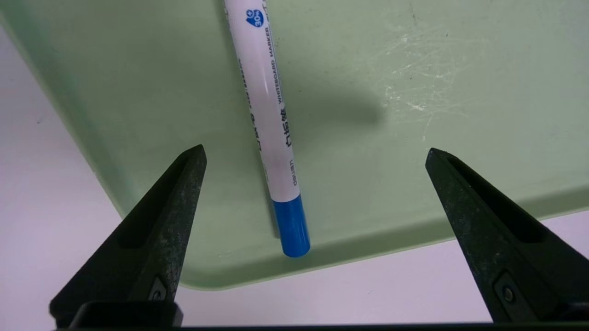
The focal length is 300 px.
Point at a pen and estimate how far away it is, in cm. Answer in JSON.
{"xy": [272, 115], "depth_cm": 13.1}
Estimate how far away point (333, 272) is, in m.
0.198
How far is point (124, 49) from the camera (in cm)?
12.9
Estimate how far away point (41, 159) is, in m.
0.151
